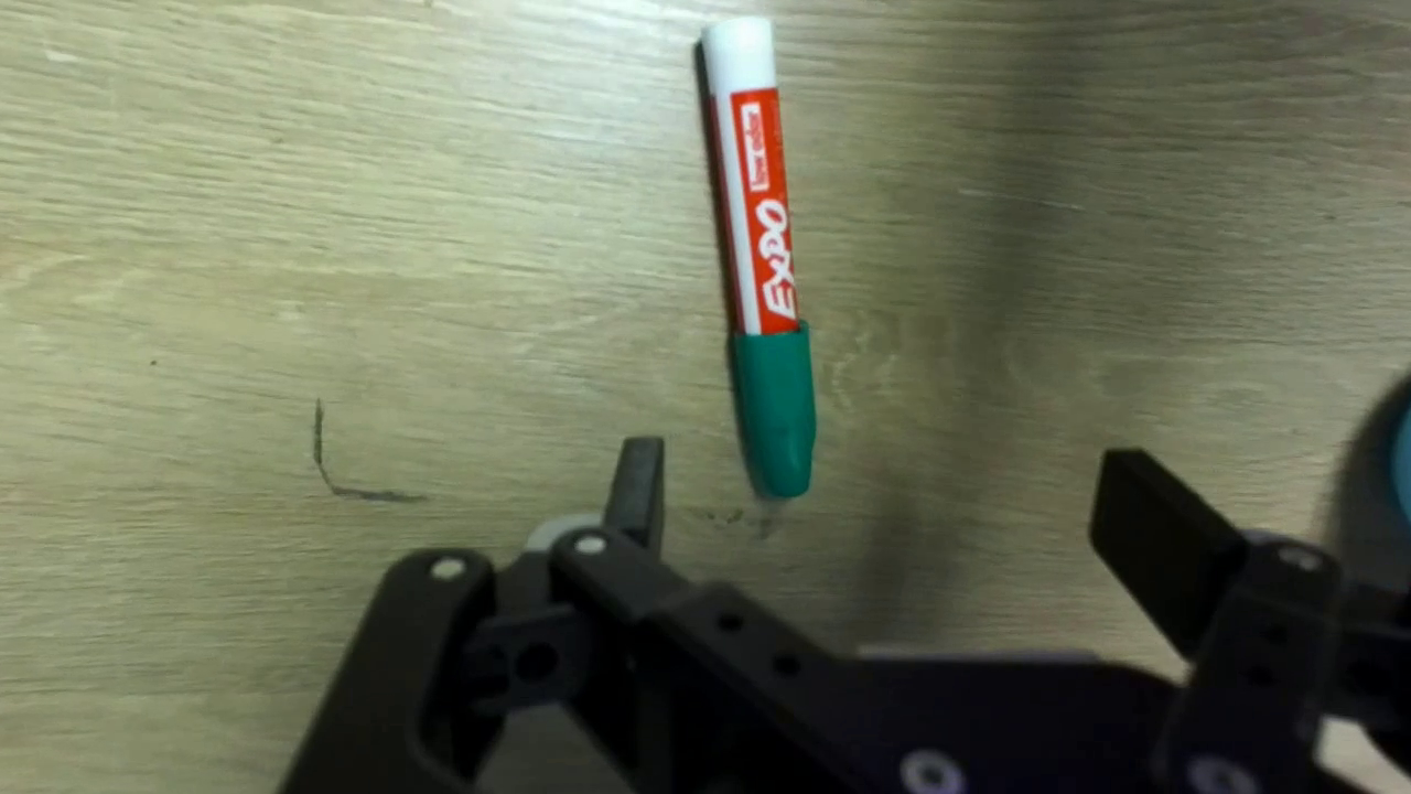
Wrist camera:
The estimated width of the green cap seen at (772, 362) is 0.021 meters.
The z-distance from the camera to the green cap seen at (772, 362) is 0.226 meters.
